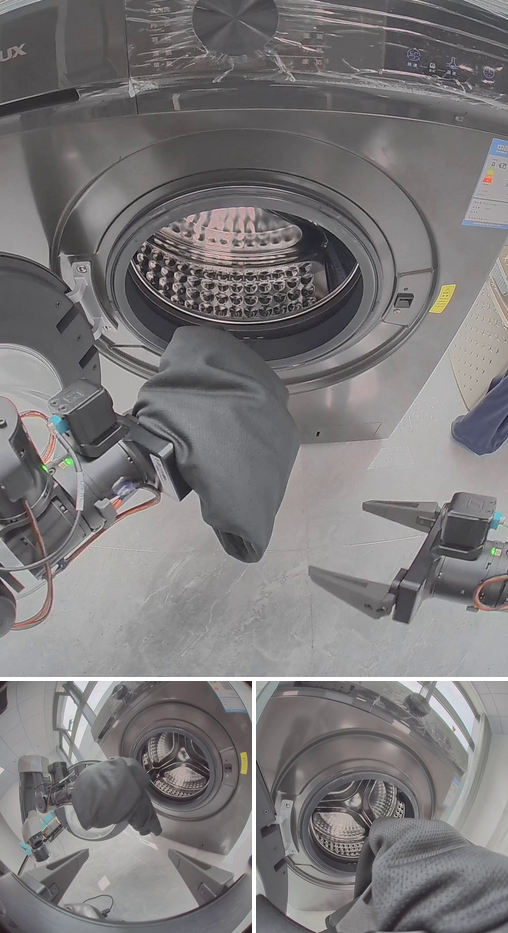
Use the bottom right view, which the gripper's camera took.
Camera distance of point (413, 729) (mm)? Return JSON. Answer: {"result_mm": 172}
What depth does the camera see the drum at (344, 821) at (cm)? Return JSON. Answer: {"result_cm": 50.6}
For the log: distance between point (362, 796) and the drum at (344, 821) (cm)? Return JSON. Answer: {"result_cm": 16.1}
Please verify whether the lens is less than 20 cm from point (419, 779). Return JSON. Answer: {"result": false}
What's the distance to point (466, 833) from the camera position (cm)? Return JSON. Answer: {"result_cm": 172.6}
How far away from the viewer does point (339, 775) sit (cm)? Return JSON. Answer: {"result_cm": 16.8}
